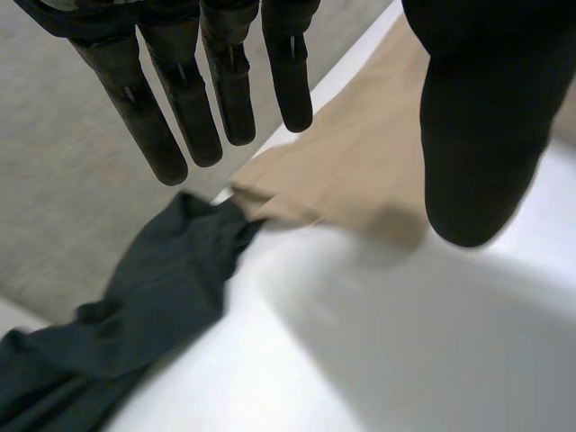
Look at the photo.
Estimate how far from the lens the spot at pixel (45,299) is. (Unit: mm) 582
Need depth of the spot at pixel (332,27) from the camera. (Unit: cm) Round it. 66
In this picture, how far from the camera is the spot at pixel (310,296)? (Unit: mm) 229
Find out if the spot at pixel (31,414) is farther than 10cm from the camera Yes.
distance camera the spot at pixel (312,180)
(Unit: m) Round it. 0.29
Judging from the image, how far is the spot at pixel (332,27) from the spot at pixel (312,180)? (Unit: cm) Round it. 49
